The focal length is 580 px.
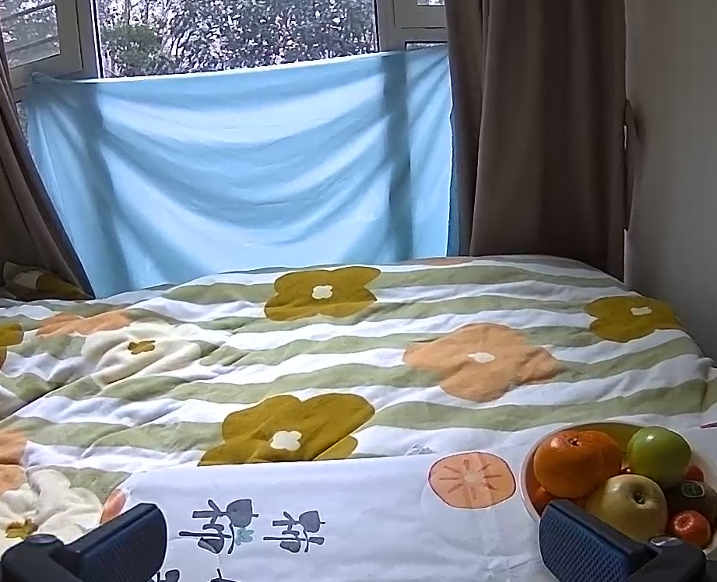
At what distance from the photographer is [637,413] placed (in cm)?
88.8

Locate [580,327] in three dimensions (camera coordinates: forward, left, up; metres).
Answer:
(1.194, -0.479, -0.070)

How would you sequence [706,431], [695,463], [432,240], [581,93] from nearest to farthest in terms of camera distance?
[695,463]
[706,431]
[581,93]
[432,240]

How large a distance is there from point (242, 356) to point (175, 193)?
776 millimetres

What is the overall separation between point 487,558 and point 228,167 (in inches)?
59.55

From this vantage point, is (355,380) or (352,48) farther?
(352,48)

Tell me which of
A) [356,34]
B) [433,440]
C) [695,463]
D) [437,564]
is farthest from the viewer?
[356,34]

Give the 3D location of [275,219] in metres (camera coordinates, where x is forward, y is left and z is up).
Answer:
(1.790, 0.257, 0.226)

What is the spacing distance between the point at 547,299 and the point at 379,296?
1.305ft

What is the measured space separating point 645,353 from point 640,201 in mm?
682

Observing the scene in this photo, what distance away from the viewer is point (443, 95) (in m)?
1.714

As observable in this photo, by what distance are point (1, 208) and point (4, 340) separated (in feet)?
2.018

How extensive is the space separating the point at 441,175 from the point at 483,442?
1.119 meters

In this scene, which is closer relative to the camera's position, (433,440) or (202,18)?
(433,440)

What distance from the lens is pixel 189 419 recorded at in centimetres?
98.4

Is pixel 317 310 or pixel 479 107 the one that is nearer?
pixel 317 310

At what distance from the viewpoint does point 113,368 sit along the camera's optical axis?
1134mm

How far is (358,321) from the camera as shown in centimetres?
127.5

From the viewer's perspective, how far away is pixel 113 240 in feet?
5.761

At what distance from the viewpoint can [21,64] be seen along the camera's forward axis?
5.006ft

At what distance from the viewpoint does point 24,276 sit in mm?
1652

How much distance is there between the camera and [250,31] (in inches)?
63.61

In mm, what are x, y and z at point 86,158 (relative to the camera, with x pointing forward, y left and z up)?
(1657, 843, 441)
